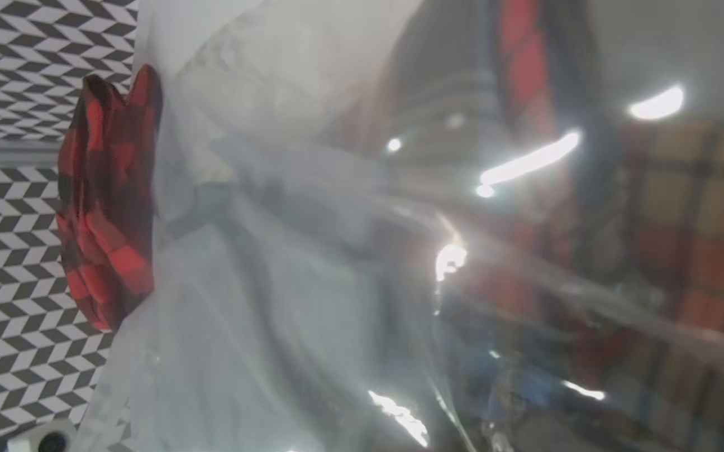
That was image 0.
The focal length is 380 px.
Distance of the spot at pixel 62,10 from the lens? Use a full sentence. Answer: The spot at pixel 62,10 has a depth from the camera of 46.8 centimeters.
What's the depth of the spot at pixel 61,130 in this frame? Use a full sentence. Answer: The camera sees the spot at pixel 61,130 at a depth of 68.0 centimeters.
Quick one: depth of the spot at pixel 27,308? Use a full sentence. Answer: The spot at pixel 27,308 is at a depth of 65.4 centimeters.
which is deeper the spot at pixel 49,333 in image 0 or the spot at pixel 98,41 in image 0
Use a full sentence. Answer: Of the spot at pixel 49,333 in image 0 and the spot at pixel 98,41 in image 0, the one farther from the camera is the spot at pixel 49,333 in image 0.
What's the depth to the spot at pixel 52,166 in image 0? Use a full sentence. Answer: Looking through the camera, the spot at pixel 52,166 in image 0 is about 70.0 centimeters away.
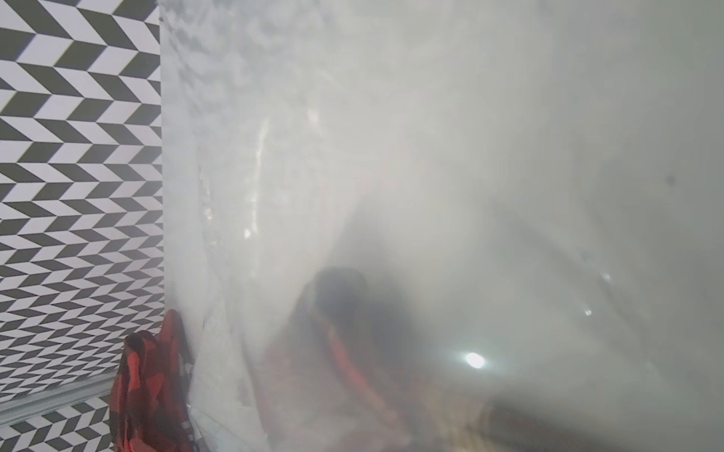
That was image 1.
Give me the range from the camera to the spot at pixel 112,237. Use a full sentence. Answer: From the viewpoint of this photo, the spot at pixel 112,237 is 46.6 centimeters away.
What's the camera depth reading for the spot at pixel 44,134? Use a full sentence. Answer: The distance between the lens and the spot at pixel 44,134 is 34.6 centimeters.
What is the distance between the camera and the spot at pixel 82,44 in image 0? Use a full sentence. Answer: The camera depth at the spot at pixel 82,44 in image 0 is 51.8 centimeters.
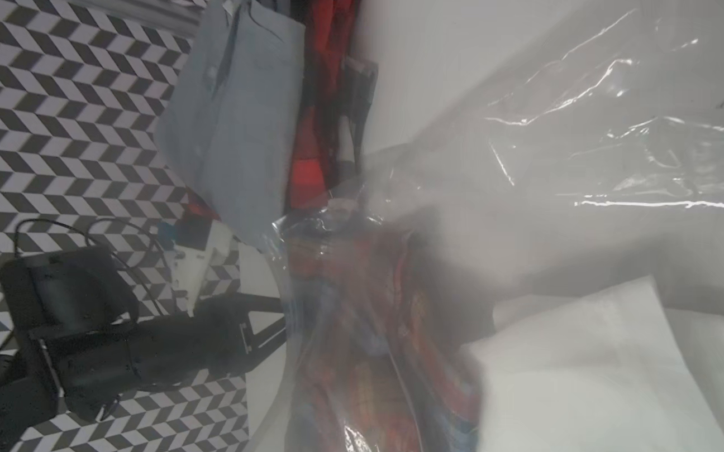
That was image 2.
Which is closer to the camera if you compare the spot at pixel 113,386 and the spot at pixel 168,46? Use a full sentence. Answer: Between the spot at pixel 113,386 and the spot at pixel 168,46, the one more in the foreground is the spot at pixel 113,386.
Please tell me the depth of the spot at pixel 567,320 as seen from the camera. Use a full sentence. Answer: The distance from the camera to the spot at pixel 567,320 comes out to 15.1 centimeters.
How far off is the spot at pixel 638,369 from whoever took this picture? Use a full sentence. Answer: Looking through the camera, the spot at pixel 638,369 is about 13.3 centimeters away.
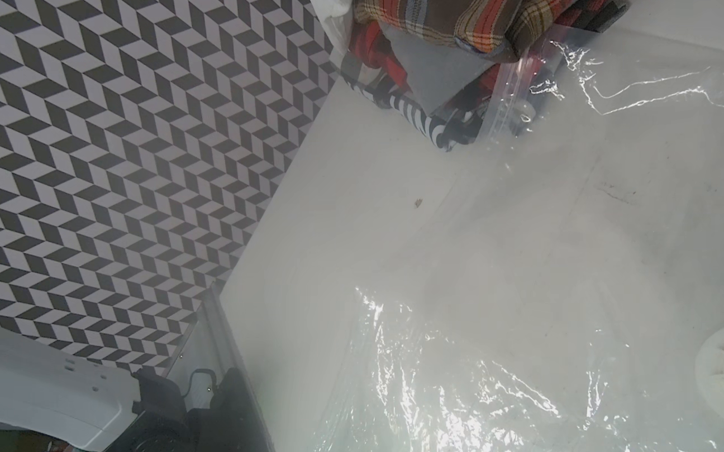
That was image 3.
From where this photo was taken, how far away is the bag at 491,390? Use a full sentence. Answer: The range from the camera to the bag at 491,390 is 26.7 centimeters.
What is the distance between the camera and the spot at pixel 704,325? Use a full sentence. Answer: From the lens, the spot at pixel 704,325 is about 19.8 centimeters away.
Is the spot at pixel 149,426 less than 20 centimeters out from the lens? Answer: Nope
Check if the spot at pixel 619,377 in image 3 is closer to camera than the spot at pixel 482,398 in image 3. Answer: Yep
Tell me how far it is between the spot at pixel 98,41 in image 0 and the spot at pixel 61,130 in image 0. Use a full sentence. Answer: The distance from the spot at pixel 98,41 in image 0 to the spot at pixel 61,130 in image 0 is 23.9 centimeters.
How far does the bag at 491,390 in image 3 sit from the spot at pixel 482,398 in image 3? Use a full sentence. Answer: From the spot at pixel 482,398 in image 3 to the bag at 491,390 in image 3 it is 0.9 centimeters.
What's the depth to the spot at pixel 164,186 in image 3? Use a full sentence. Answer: From the look of it, the spot at pixel 164,186 in image 3 is 60.6 centimeters from the camera.
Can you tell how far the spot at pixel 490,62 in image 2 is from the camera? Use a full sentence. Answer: From where the picture was taken, the spot at pixel 490,62 in image 2 is about 24.1 centimeters away.
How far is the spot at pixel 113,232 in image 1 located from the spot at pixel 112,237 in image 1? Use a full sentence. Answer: The Euclidean distance from the spot at pixel 113,232 in image 1 to the spot at pixel 112,237 in image 1 measures 0.9 centimeters.
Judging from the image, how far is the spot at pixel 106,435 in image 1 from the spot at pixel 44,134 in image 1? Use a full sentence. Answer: The straight-line distance between the spot at pixel 106,435 in image 1 and the spot at pixel 44,134 in image 1 is 56.6 centimeters.
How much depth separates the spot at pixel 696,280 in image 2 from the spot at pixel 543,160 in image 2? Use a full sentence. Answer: Along the optical axis, the spot at pixel 543,160 in image 2 is offset behind the spot at pixel 696,280 in image 2 by 5.8 centimeters.
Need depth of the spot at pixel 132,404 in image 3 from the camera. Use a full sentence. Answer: Relative to the camera, the spot at pixel 132,404 in image 3 sits at a depth of 36.0 centimeters.
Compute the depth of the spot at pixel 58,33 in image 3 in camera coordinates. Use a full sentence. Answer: The camera sees the spot at pixel 58,33 in image 3 at a depth of 49.8 centimeters.
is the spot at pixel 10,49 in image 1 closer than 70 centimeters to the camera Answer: Yep
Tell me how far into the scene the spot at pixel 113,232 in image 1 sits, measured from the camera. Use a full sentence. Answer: The spot at pixel 113,232 in image 1 sits 46.0 centimeters from the camera.
